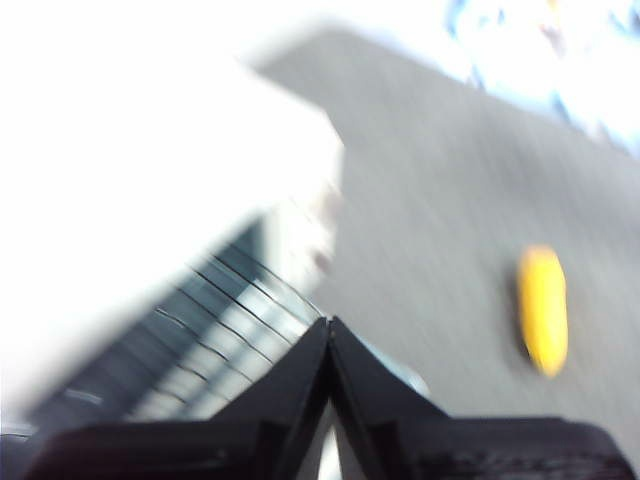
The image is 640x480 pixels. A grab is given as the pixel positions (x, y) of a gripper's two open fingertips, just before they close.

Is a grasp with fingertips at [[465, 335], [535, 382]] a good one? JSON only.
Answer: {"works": false, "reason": "misses"}

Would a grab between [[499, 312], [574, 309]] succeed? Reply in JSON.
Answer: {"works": true}

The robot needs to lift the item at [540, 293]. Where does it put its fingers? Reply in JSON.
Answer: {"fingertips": [[504, 288], [573, 333]]}

